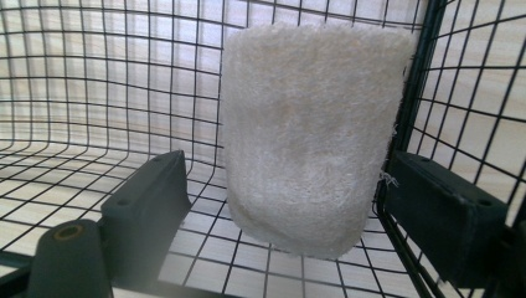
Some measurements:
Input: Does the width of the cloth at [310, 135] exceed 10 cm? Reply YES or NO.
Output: NO
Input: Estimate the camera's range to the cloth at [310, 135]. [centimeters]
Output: 8.1 cm.
